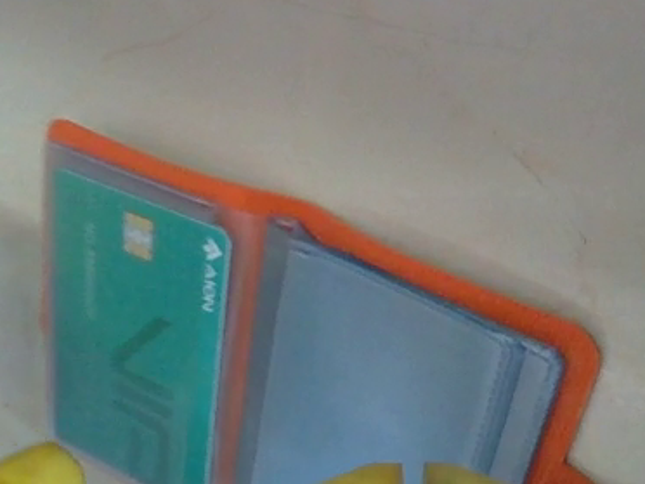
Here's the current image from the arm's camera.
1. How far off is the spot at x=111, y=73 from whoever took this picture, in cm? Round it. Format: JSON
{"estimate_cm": 18}
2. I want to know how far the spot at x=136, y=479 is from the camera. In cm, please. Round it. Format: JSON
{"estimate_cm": 20}
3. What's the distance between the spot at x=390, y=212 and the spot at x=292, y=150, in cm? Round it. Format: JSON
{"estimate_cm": 3}
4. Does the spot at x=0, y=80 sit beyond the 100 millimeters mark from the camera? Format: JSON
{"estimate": true}
